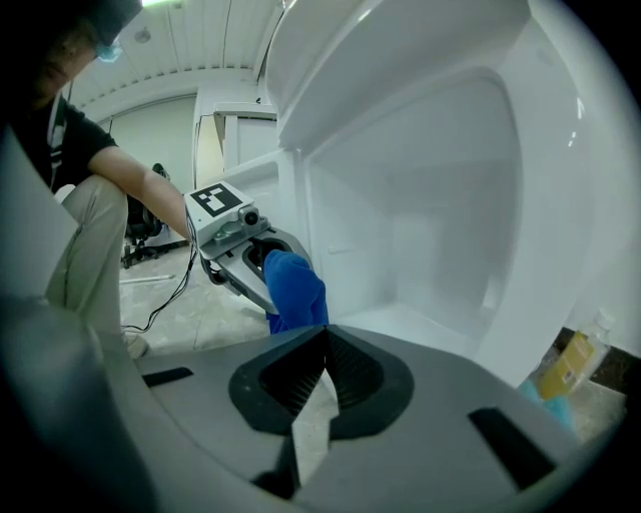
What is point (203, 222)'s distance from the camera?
14.0 centimetres

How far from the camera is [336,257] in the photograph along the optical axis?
27.0cm

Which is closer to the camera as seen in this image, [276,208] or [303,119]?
[303,119]

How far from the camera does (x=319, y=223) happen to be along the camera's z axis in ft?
0.806

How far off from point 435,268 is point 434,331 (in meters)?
0.117

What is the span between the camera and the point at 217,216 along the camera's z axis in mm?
153

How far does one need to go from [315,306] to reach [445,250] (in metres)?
0.218

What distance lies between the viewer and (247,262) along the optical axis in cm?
16.2

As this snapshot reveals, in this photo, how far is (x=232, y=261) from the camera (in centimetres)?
15.6

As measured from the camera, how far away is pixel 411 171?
0.221m

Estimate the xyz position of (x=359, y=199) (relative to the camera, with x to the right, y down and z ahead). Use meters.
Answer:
(0.067, -0.098, 0.262)

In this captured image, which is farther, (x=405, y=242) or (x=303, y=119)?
(x=405, y=242)

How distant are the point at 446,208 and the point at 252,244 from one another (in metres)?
0.283

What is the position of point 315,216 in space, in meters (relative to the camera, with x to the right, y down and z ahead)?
(-0.010, -0.060, 0.240)

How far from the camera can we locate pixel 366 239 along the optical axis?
0.284 metres

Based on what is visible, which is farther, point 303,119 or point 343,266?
point 343,266

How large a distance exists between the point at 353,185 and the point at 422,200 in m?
0.123

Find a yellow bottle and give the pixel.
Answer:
(566,366)
